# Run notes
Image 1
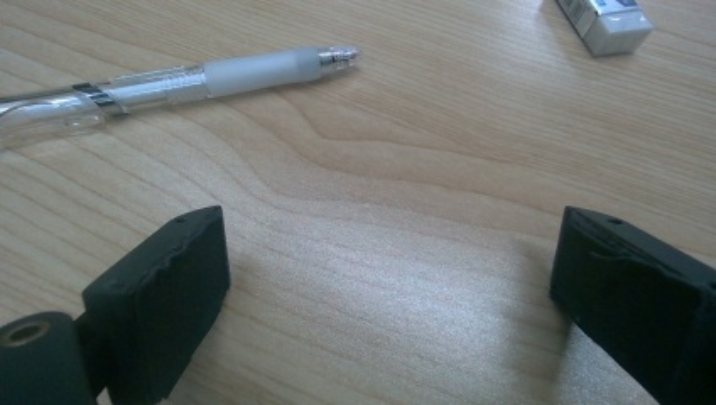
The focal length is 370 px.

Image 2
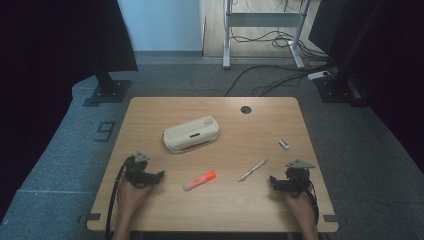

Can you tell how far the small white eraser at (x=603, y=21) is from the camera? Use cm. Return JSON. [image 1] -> {"answer_cm": 13.3}
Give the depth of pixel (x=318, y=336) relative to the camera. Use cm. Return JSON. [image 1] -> {"answer_cm": 9.3}
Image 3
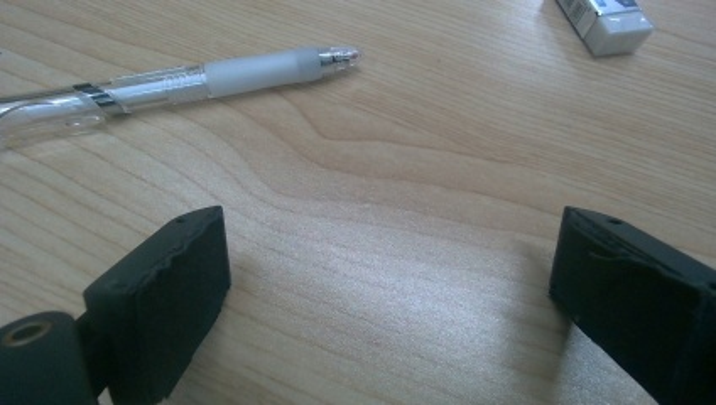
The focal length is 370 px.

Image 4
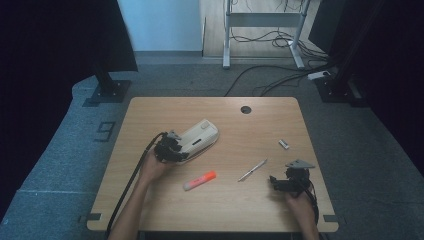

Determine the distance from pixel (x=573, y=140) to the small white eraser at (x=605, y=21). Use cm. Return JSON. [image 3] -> {"answer_cm": 5.1}
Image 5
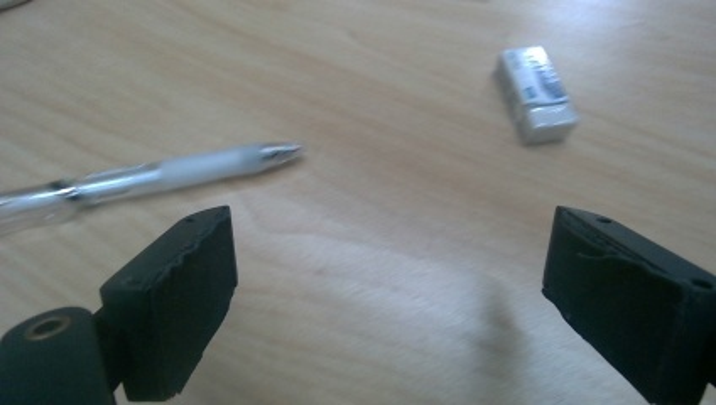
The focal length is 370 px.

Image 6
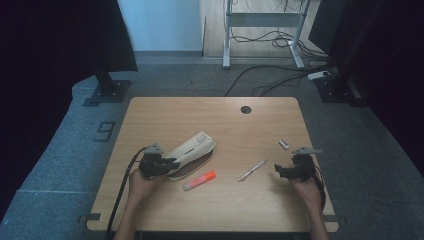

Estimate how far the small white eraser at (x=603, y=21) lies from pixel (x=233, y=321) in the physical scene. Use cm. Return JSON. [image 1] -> {"answer_cm": 16.0}
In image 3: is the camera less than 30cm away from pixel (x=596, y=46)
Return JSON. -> {"answer": true}
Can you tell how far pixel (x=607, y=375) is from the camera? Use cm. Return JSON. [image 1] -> {"answer_cm": 8.9}
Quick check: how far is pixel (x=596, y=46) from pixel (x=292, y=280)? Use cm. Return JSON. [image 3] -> {"answer_cm": 13.8}
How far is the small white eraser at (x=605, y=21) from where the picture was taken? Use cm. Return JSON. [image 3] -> {"answer_cm": 13.3}
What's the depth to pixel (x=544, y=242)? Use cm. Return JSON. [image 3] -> {"answer_cm": 10.6}
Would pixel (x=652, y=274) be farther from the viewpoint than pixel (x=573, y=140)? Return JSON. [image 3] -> {"answer": false}
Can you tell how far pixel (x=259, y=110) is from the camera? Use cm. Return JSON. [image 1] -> {"answer_cm": 12.8}
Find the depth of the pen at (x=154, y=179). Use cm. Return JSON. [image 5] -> {"answer_cm": 13.9}
